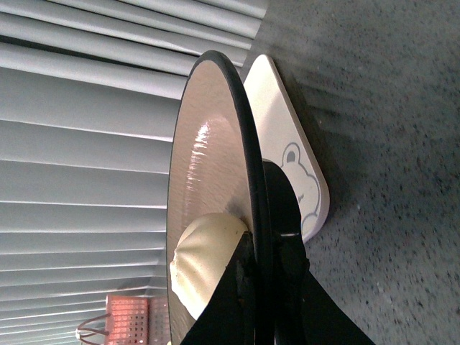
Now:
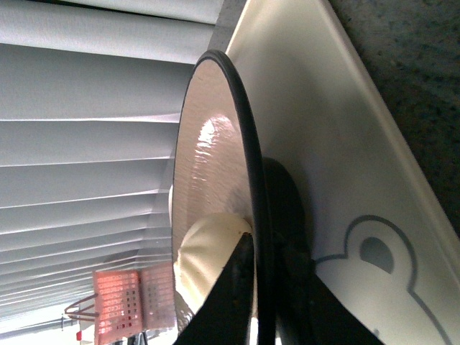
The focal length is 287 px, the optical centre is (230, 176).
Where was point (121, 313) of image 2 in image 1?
[129, 335]
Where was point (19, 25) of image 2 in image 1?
[139, 77]
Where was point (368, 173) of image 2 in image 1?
[295, 125]
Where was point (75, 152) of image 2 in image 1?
[136, 162]
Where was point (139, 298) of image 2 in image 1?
[146, 324]
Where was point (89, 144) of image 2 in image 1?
[146, 157]
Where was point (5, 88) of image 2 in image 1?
[113, 111]
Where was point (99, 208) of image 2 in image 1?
[134, 219]
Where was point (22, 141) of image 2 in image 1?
[105, 150]
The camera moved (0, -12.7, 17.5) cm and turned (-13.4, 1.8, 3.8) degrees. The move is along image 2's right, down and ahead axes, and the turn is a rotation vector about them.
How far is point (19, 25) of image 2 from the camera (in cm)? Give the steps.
In image 1: (139, 77)
Lens distortion: small
Corrected for the turn = (139, 77) rotated by (13.4, -1.8, -3.8) degrees = (108, 0)
Shift in x = 108 − 19 = 89 px
Pixels from centre = 108 − 230 = -122 px
Depth = (focal length × move right − pixels from centre × move ahead) ÷ shift = (287 × 0 − (-122) × 17.5) ÷ 89 = (0 − (-2135)) ÷ 89 = 2135 ÷ 89 = 24.0 cm
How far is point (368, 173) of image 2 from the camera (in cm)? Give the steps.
In image 1: (295, 125)
Lens distortion: small
Corrected for the turn = (295, 125) rotated by (13.4, -1.8, -3.8) degrees = (284, 48)
Shift in y = 48 − 173 = -125 px
Pixels from centre = 48 − 176 = -128 px
Depth = (focal length × move down − pixels from centre × move ahead) ÷ shift = (287 × (-12.7) − (-128) × 17.5) ÷ (-125) = (-3644.9 − (-2240)) ÷ (-125) = -1404.9 ÷ (-125) = 11.2 cm
